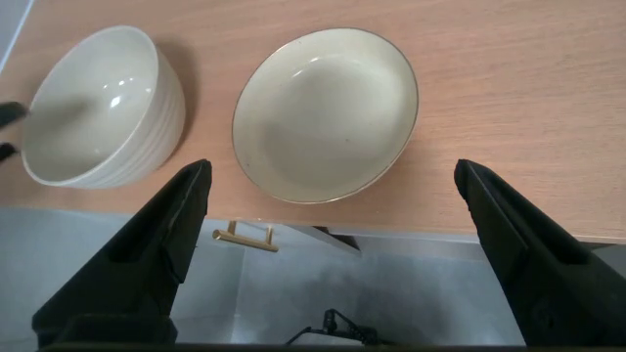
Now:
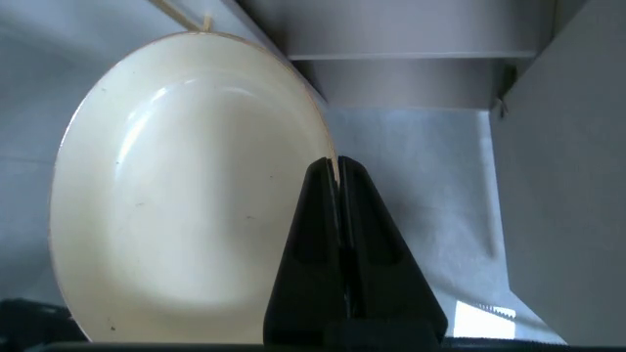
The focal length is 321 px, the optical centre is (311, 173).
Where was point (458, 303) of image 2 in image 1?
out of view
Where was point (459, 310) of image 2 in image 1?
out of view
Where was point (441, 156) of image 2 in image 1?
[480, 280]
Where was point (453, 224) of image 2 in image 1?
out of view
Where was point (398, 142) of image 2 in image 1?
[435, 264]
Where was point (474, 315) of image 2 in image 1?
out of view
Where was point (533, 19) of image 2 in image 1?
hidden
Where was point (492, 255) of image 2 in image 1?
out of view
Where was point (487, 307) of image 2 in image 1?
out of view
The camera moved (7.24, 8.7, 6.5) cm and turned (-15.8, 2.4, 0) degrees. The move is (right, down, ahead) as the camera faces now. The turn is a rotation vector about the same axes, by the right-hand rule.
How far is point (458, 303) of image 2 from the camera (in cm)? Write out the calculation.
Same point in image 1: out of view, so can't triangulate
Depth ~ 81.7 cm
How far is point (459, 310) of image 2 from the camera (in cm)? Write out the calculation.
Same point in image 1: out of view, so can't triangulate
Depth ~ 81.3 cm
